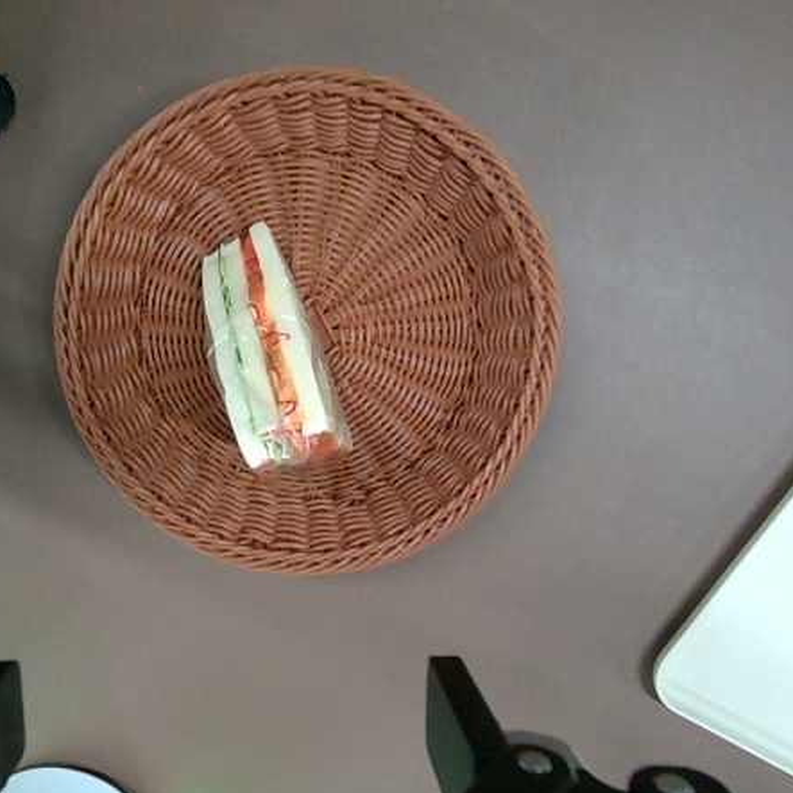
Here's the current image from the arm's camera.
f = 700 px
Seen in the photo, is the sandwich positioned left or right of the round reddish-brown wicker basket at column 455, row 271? left
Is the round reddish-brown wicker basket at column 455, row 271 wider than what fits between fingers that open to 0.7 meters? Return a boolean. false
